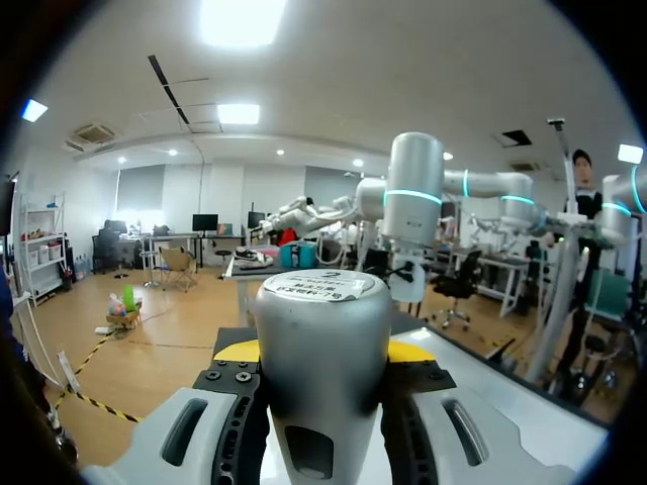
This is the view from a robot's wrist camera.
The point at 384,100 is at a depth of 210.8 cm.
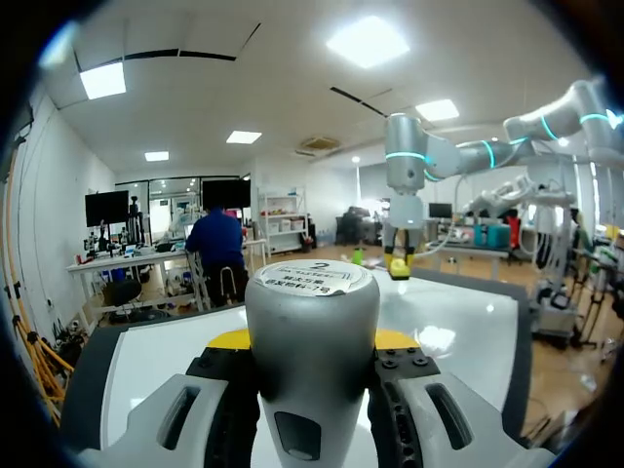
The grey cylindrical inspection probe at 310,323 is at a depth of 6.6 cm.
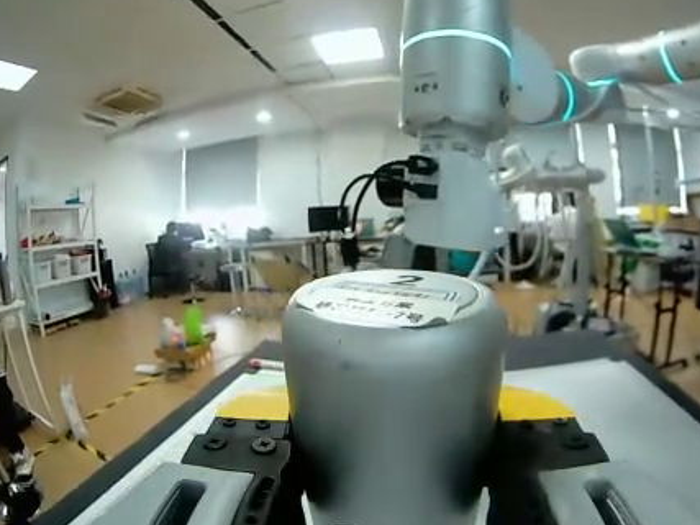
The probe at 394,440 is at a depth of 6.8 cm.
